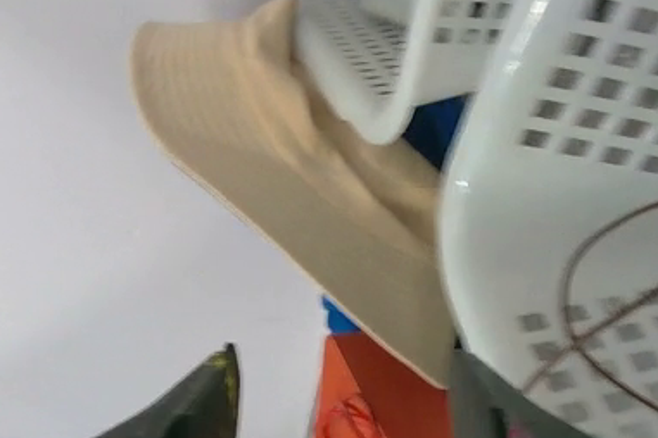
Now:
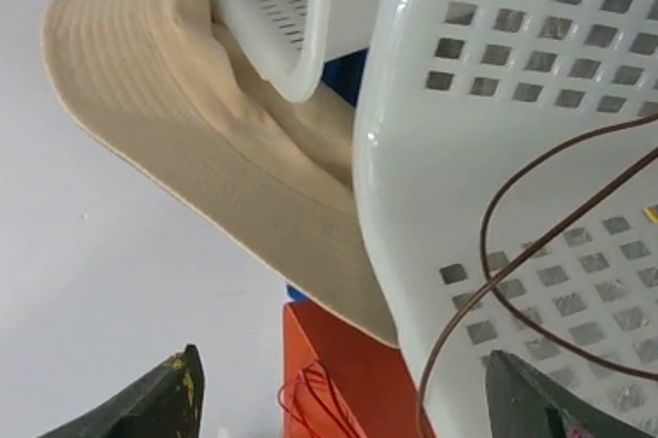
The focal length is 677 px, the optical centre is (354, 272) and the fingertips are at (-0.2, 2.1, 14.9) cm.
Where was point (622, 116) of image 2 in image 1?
out of view
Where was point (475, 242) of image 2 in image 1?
[554, 294]
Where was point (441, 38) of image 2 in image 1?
[541, 99]
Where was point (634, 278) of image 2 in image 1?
out of view
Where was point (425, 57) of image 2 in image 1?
[525, 116]
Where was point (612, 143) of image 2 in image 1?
out of view
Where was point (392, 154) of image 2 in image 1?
[481, 202]
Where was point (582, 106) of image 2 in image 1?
out of view
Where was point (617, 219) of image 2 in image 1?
out of view
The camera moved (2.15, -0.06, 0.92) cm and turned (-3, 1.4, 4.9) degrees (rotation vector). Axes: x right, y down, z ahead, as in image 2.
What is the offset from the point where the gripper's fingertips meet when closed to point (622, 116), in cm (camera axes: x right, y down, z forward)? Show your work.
Match in image 1: out of view, so can't triangulate
Depth ≈ 20.9 cm
Right of the camera = (x - centre x) * depth / focal length = (622 - 354) * 20.9 / 677 = 8.3 cm
Down from the camera = (y - centre y) * depth / focal length = (116 - 272) * 20.9 / 677 = -4.8 cm
From the fingertips = (right, down, depth) - fingertips = (8.3, -4.8, 20.9) - (-0.2, 2.1, 14.9) = (8.5, -6.9, 6.0) cm
Between the fingers? no
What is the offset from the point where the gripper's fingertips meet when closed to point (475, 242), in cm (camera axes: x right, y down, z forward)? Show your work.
Match in image 1: (554, 294)
Lens distortion: small
With the camera's turn undone = (554, 294) rotated by (3, -1.4, -4.9) degrees = (536, 242)
Disparity in x = 536 - 475 = 61 px
Pixels from centre = 536 - 354 = 182 px
Depth = (focal length * move right - pixels from centre * move ahead) / disparity = (677 * 2.15 - 182 * 0.92) / 61 = (1455.55 - 167.44) / 61 = 1288.11 / 61 = 21.1 cm
Right of the camera = (x - centre x) * depth / focal length = (475 - 354) * 21.1 / 677 = 3.8 cm
Down from the camera = (y - centre y) * depth / focal length = (242 - 272) * 21.1 / 677 = -0.9 cm
From the fingertips = (right, down, depth) - fingertips = (3.8, -0.9, 21.1) - (-0.2, 2.1, 14.9) = (4.0, -3.0, 6.2) cm
Between the fingers? no
